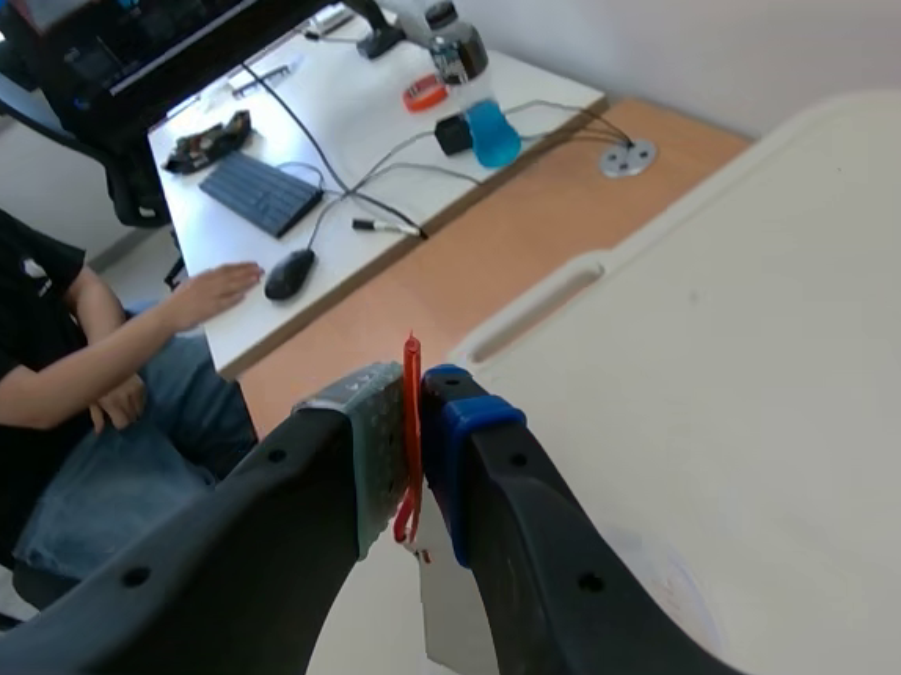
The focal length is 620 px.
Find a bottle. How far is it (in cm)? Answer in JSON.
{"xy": [457, 47], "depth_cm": 77.5}
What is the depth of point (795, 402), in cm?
29.8
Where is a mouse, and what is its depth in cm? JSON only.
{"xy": [289, 273], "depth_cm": 91.2}
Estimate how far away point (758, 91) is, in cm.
69.2
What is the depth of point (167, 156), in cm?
144.8
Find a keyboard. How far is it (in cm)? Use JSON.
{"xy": [269, 197], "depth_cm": 111.4}
